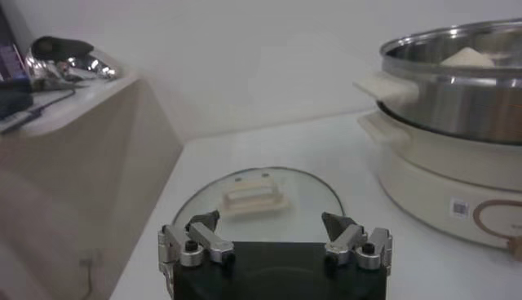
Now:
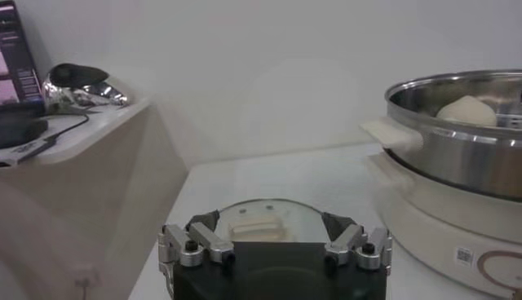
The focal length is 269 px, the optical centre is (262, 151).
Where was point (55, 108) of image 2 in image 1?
[41, 85]
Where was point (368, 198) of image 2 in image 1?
[365, 162]
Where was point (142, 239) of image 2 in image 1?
[142, 216]
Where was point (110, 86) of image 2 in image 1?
[96, 60]
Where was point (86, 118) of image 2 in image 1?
[72, 92]
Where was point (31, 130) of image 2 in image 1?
[15, 104]
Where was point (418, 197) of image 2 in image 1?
[415, 152]
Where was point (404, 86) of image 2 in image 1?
[400, 43]
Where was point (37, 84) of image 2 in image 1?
[19, 60]
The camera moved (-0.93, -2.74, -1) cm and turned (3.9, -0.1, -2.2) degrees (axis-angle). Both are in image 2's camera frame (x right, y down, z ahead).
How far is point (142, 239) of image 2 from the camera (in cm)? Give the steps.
Match in image 1: (142, 216)
Lens distortion: small
With the camera's turn undone = (142, 216) rotated by (-3.9, 0.1, 2.2) degrees = (138, 231)
Parallax in y = 231 - 239 = -8 px, too small to triangulate
Depth ~ 89.6 cm
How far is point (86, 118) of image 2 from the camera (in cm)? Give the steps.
Match in image 1: (72, 92)
Lens distortion: small
With the camera's turn undone = (72, 92) rotated by (-3.9, 0.1, 2.2) degrees = (77, 104)
Parallax in y = 104 - 118 = -14 px
Pixels from centre = 104 - 151 = -47 px
Depth = (focal length * move down - pixels from centre * move ahead) / parallax = (269 * (-2.74) - (-47) * (-1)) / (-14) = (-737.06 - 47) / (-14) = -784.06 / (-14) = 56.0 cm
